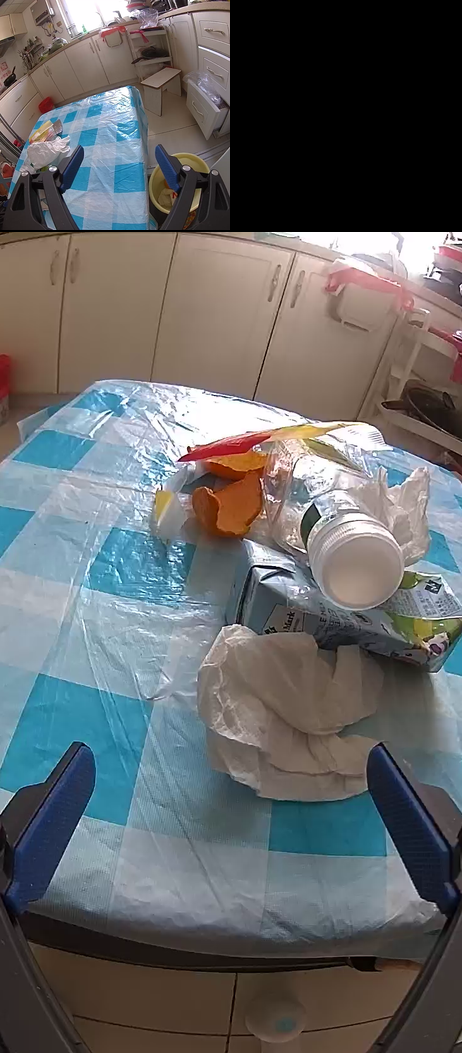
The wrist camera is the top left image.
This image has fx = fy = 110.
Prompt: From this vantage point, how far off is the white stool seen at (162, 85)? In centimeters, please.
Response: 66.4 cm

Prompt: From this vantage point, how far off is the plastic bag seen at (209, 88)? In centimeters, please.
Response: 38.8 cm

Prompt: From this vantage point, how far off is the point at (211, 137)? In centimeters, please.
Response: 49.9 cm

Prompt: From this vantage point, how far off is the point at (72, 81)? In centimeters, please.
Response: 132.1 cm

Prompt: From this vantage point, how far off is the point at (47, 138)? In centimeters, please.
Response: 25.6 cm

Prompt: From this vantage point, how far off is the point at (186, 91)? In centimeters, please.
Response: 79.9 cm

